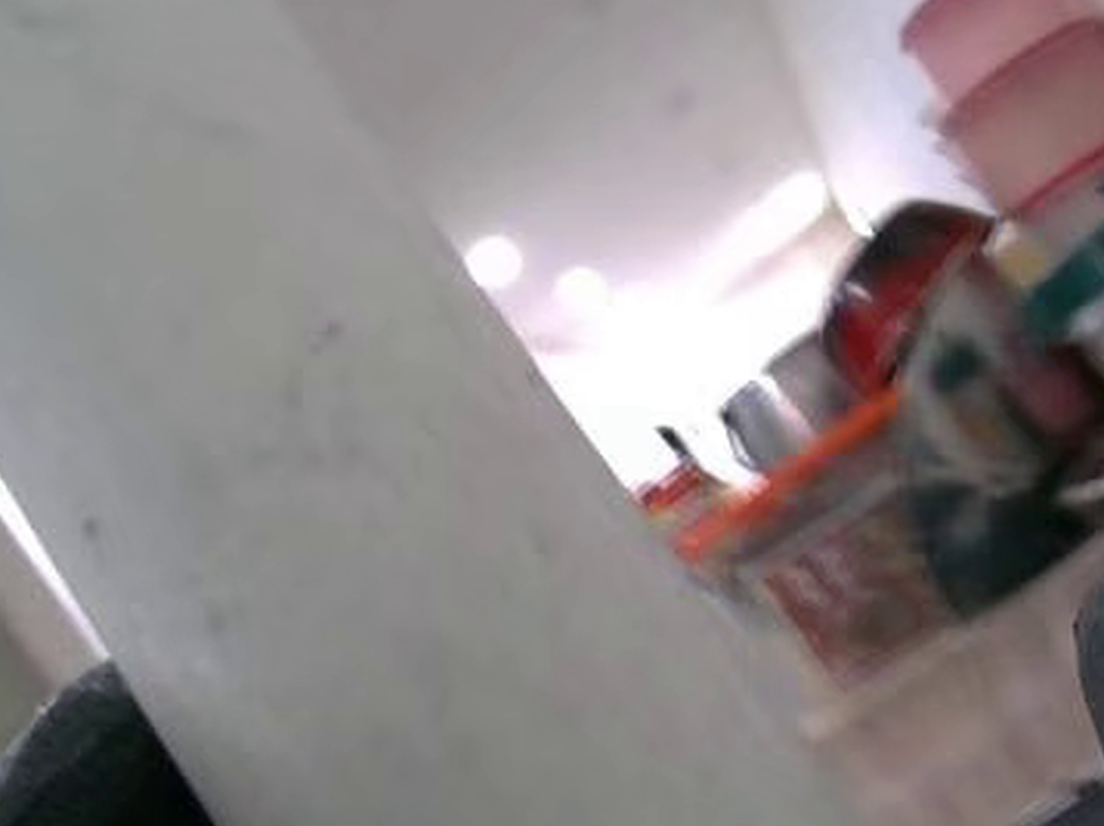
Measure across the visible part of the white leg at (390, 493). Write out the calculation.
Physical span: about 2.9 cm
Opposite edges: (127, 676), (547, 386)
Span in pixels = sqrt((547 - 127)^2 + (676 - 386)^2) = 510 px
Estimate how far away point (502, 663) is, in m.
0.065
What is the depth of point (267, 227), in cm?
6.7
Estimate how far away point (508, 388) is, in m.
0.070
